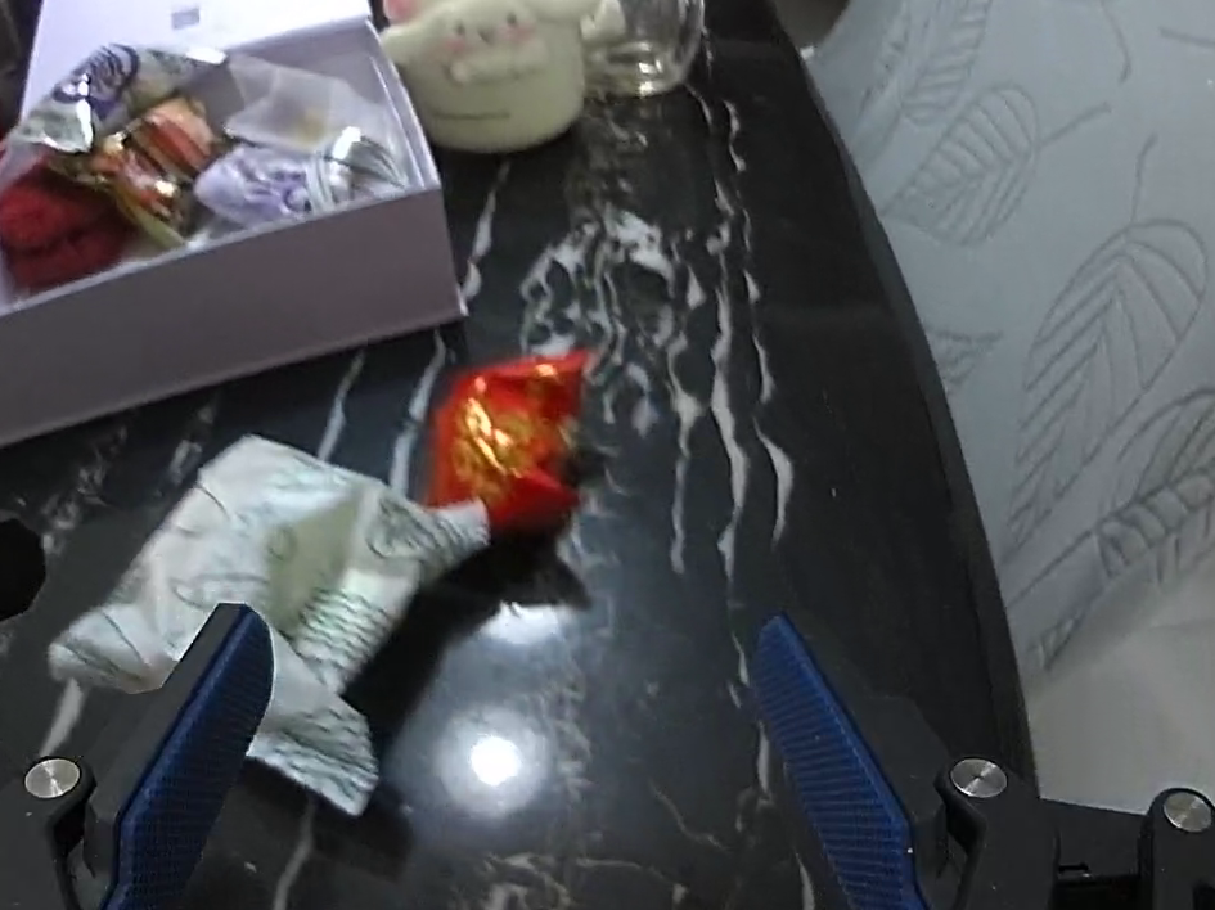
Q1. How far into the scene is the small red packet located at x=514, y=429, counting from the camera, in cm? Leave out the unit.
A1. 22.2

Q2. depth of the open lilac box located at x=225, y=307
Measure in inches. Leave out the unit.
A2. 10.8

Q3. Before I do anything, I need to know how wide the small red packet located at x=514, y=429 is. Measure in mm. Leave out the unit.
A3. 42

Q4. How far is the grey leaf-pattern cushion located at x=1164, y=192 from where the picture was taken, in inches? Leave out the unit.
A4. 9.6

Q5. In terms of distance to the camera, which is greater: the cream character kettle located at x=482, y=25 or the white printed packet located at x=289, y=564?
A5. cream character kettle

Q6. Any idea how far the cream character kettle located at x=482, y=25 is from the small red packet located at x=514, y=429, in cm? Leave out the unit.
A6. 19.9

